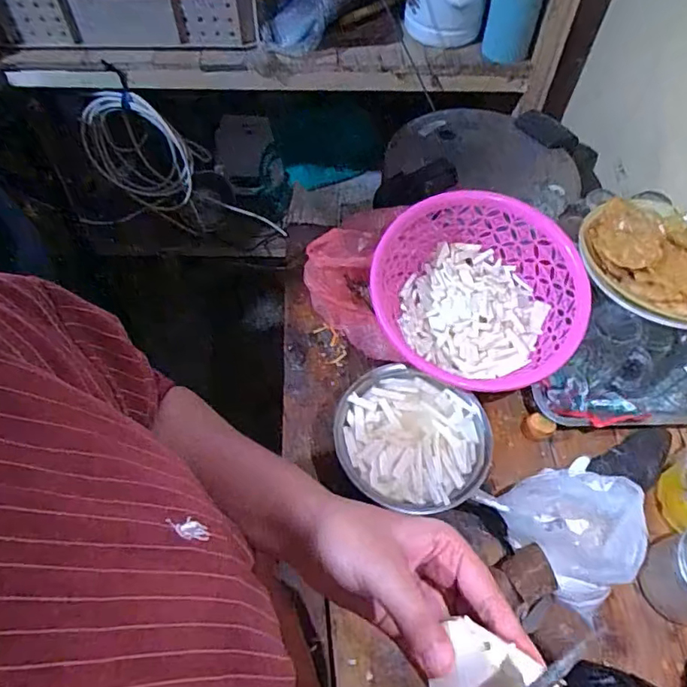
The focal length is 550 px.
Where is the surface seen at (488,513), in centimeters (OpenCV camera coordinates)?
(15.8, 18.6, 59.8)

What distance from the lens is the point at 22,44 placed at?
4.180 feet

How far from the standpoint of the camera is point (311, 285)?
72.0cm

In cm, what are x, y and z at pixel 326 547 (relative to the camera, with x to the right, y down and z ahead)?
(-0.9, 10.9, 29.1)

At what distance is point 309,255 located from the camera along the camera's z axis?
0.722 m

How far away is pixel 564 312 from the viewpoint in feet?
2.282

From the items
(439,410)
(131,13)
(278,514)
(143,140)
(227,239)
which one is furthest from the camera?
(227,239)

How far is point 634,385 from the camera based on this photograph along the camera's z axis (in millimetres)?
707

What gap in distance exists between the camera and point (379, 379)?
25.61 inches

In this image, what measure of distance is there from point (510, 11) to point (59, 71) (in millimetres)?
1036

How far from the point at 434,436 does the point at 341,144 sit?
4.217ft

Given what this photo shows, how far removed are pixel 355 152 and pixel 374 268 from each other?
111.7 centimetres

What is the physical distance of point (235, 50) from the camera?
1252 millimetres

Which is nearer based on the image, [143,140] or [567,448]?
[567,448]

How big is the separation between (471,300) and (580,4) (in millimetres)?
897

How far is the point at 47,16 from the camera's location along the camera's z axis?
1.226 meters

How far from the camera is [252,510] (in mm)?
332

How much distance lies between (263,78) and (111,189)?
57.8 cm

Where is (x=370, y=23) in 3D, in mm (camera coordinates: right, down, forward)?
(67, -778, 1331)

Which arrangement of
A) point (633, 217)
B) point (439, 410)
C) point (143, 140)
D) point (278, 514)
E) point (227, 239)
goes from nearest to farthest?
point (278, 514) < point (439, 410) < point (633, 217) < point (143, 140) < point (227, 239)

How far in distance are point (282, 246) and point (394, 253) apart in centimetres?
104.7

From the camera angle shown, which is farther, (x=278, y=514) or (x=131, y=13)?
(x=131, y=13)

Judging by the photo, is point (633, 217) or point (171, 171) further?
point (171, 171)
